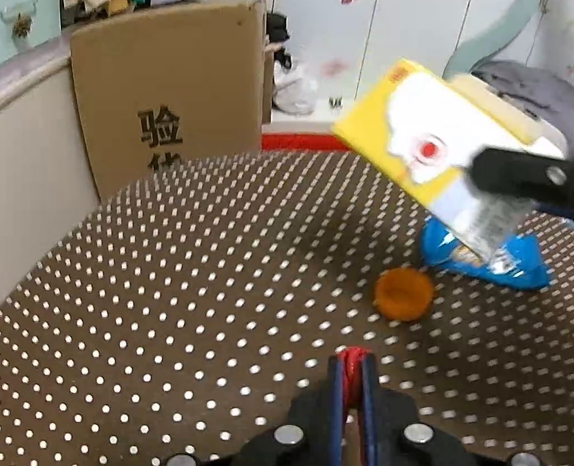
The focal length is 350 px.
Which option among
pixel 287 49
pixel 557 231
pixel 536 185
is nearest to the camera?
pixel 536 185

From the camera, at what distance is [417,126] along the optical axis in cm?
14.1

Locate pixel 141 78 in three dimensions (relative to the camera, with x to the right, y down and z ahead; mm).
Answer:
(-335, -350, 674)

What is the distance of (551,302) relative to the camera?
185 mm

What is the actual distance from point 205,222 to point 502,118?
0.639ft

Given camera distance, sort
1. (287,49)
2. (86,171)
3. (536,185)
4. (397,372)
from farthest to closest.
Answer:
(287,49), (86,171), (397,372), (536,185)

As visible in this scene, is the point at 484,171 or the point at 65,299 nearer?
the point at 484,171

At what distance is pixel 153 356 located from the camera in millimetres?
159

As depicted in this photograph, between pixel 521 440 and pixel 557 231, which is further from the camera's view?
pixel 557 231

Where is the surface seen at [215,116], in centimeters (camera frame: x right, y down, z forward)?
(-17.1, -27.0, 76.2)

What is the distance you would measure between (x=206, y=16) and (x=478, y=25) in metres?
1.237

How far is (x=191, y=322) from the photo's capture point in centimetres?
17.6

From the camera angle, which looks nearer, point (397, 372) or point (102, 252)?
point (397, 372)

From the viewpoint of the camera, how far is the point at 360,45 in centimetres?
128.5

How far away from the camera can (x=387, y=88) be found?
5.95 inches

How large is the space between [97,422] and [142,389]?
0.099ft

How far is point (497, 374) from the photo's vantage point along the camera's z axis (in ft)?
0.485

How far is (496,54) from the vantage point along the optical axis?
4.029 feet

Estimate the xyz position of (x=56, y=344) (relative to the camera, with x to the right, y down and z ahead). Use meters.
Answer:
(-0.137, 0.057, 0.160)

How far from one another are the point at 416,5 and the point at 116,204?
1439 millimetres

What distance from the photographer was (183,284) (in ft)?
0.648

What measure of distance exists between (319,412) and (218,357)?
0.298ft

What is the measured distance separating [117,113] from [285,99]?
2.161 ft
